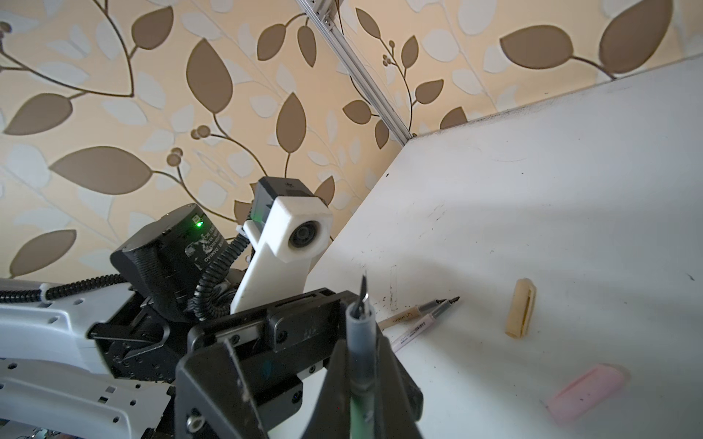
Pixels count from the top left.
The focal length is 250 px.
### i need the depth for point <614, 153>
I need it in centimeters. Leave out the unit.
29.7

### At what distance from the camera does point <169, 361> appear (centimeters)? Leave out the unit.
19.3

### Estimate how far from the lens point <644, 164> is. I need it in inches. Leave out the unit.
10.5

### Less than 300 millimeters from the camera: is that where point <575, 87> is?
no

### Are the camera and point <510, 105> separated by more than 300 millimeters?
yes

